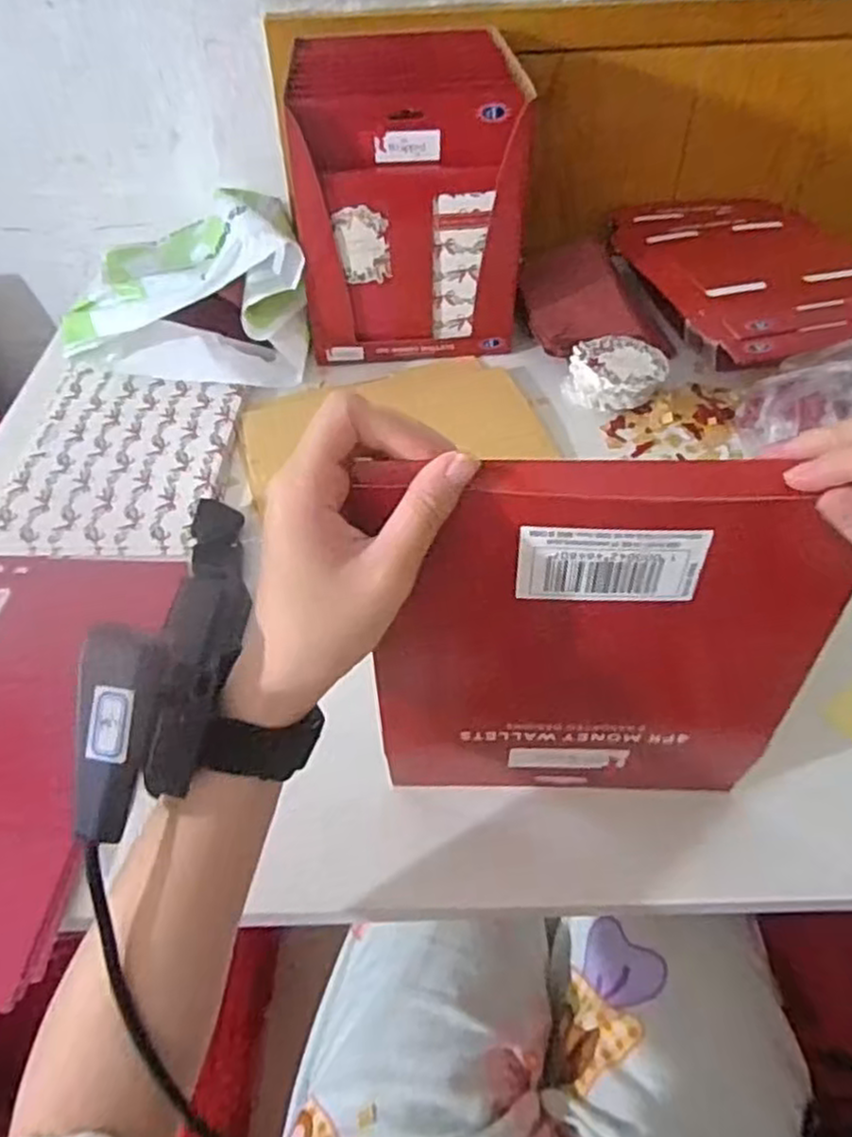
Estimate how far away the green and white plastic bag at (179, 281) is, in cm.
73.8
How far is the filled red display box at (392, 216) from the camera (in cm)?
68.9
